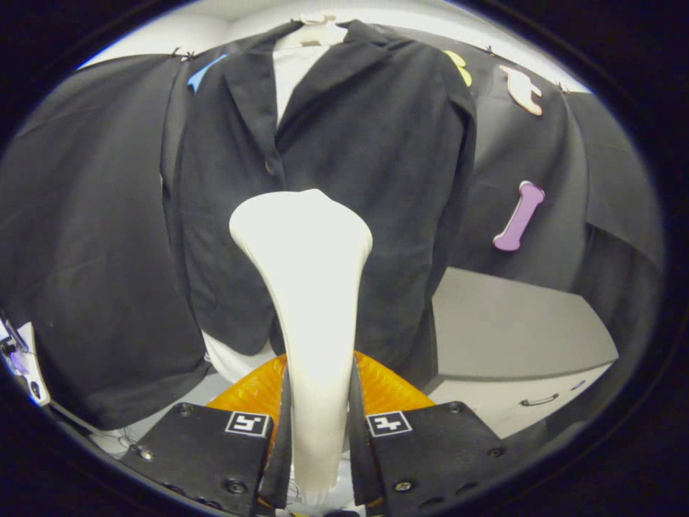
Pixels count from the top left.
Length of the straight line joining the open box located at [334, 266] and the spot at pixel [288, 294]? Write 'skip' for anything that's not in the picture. skip
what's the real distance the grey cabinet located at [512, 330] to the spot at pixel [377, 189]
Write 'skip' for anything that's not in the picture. 12.5 in
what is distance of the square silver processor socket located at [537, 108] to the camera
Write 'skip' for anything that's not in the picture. skip
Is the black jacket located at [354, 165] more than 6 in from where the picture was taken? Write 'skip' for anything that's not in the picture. Yes
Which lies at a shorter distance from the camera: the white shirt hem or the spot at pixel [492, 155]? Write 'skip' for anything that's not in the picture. The white shirt hem
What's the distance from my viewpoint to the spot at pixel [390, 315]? 10.9 in
